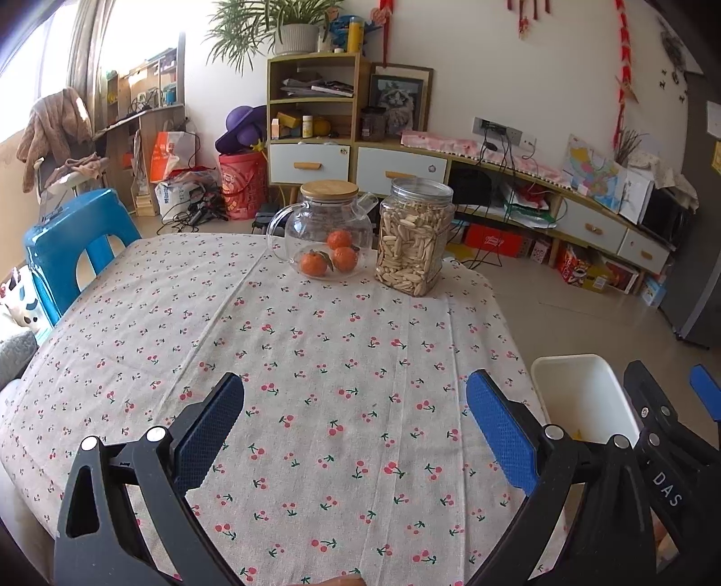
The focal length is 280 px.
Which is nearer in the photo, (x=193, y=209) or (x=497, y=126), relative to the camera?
(x=497, y=126)

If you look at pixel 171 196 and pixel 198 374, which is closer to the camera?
pixel 198 374

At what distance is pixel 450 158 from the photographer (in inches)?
38.00

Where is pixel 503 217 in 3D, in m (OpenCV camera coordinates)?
(0.629, -0.346, 1.028)

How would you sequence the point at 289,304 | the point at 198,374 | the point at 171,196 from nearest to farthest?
the point at 198,374, the point at 289,304, the point at 171,196

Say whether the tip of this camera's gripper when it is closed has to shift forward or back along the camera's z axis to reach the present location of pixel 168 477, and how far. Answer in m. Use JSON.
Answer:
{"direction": "back", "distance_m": 0.084}

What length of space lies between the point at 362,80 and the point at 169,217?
1293mm

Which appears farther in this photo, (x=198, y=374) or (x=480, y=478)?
(x=198, y=374)

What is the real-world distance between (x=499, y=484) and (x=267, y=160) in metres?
1.438

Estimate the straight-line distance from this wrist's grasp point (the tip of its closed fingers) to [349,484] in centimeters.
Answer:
13.5

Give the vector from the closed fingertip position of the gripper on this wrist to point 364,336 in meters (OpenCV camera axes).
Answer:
(0.012, 0.010, 0.200)

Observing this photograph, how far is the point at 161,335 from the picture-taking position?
295mm

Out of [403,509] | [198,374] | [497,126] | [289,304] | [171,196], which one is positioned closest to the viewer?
[403,509]

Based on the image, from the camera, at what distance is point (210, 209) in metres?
1.257

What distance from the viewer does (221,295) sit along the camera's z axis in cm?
36.1

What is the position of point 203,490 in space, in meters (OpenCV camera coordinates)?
(-0.129, 0.164, 0.169)

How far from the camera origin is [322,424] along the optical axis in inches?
9.37

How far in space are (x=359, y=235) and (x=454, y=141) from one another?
917mm

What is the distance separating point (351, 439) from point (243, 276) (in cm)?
28.9

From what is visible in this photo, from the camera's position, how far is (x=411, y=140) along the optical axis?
1005 millimetres

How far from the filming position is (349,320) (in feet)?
1.146

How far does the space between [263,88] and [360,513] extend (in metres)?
1.665

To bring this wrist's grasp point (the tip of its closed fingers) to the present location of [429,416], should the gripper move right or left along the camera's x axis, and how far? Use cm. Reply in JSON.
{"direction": "right", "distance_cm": 7.3}

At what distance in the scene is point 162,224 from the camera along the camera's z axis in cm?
130.4

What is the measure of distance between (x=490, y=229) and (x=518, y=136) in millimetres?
531

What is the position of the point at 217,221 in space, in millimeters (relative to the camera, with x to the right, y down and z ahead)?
(-730, -410, 1306)

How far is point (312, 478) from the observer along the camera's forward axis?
195mm
